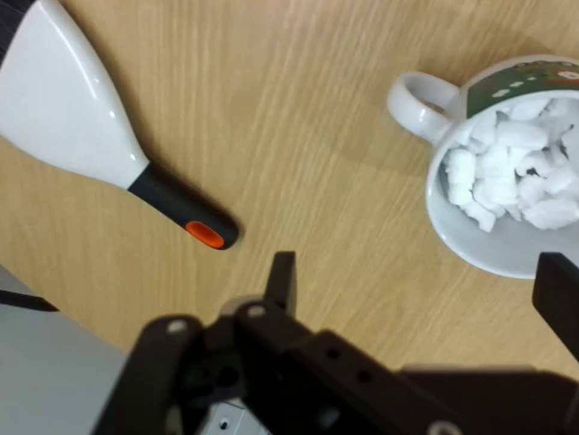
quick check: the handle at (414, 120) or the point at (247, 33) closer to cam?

handle at (414, 120)

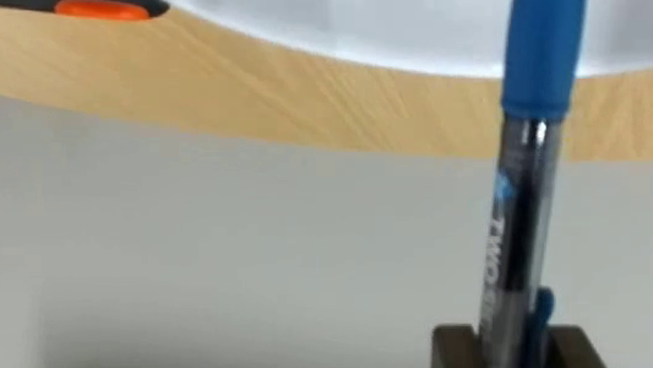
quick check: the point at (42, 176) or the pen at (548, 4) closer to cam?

pen at (548, 4)

